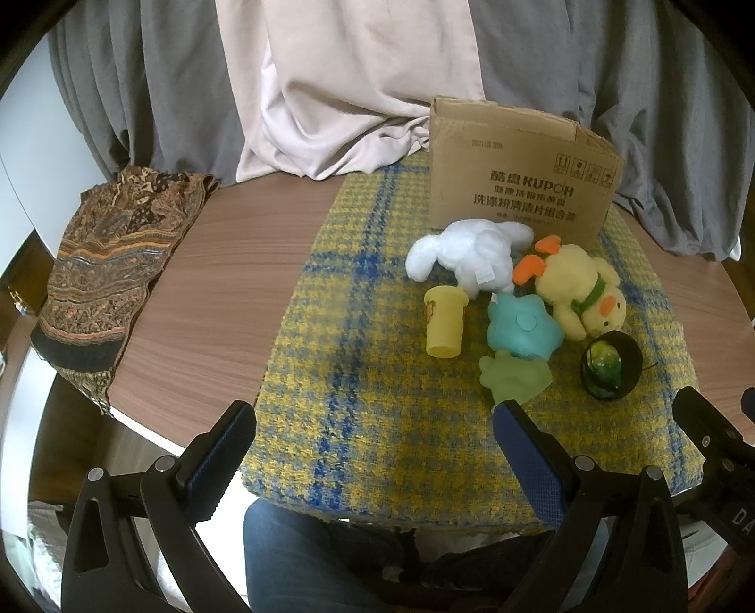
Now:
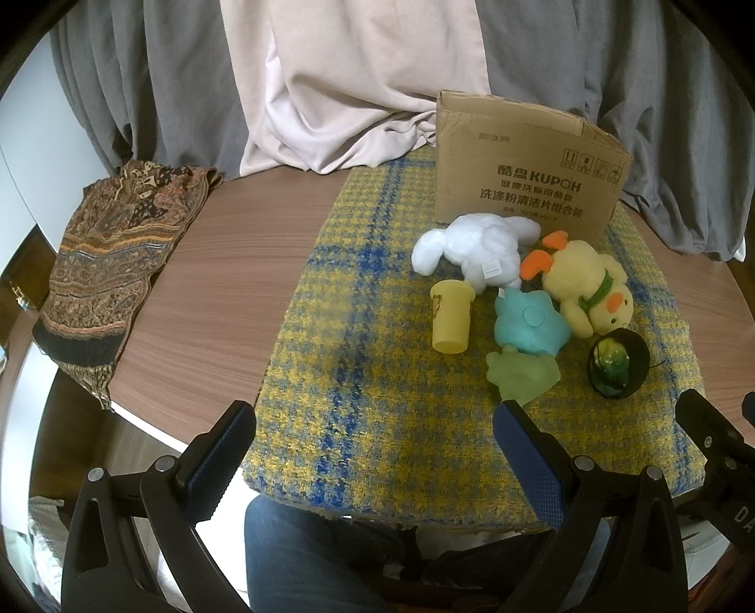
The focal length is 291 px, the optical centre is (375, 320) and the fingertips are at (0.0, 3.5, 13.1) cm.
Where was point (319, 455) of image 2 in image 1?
[316, 458]
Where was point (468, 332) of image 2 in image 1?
[462, 337]
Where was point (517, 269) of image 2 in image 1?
[510, 274]
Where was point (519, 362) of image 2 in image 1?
[512, 366]
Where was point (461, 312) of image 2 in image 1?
[454, 317]
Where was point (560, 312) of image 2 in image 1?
[553, 316]
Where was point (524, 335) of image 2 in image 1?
[516, 340]
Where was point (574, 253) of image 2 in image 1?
[567, 258]
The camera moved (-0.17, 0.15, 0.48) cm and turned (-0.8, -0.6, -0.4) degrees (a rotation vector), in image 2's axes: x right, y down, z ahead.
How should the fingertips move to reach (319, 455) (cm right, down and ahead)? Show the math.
Same point in image 1: (316, 458)
Lens distortion: small
Corrected for the turn = (316, 458) rotated by (0.8, 0.6, 0.4) degrees = (319, 452)
Shift in y = 452 - 455 = -3 px, too small to triangulate
Depth by eye: about 20.8 cm
Right of the camera: about -4.3 cm
Down from the camera: about 10.6 cm
Offset = (right, down, depth) - fingertips = (-4.3, 10.6, 20.8) - (0.0, 3.5, 13.1) = (-4.3, 7.1, 7.7) cm
Would the fingertips close on that exact spot? no
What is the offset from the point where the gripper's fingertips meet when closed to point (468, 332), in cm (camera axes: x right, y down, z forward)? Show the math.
Same point in image 1: (462, 337)
Lens distortion: small
Corrected for the turn = (462, 337) rotated by (0.8, 0.6, 0.4) degrees = (465, 334)
Shift in x = 465 - 468 = -3 px, too small to triangulate
Depth by eye: about 23.9 cm
Right of the camera: about 8.0 cm
Down from the camera: about 1.0 cm
Offset = (right, down, depth) - fingertips = (8.0, 1.0, 23.9) - (0.0, 3.5, 13.1) = (8.0, -2.5, 10.8) cm
Would the fingertips close on that exact spot? no
